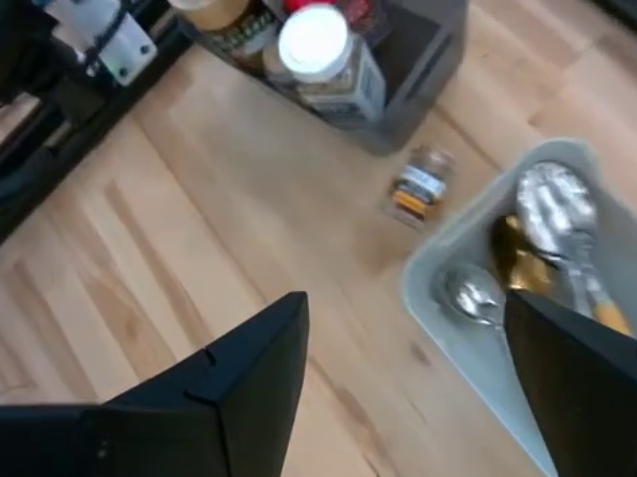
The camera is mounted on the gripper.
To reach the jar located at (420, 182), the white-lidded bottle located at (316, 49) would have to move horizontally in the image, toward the right.
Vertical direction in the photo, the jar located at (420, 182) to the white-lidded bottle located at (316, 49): up.
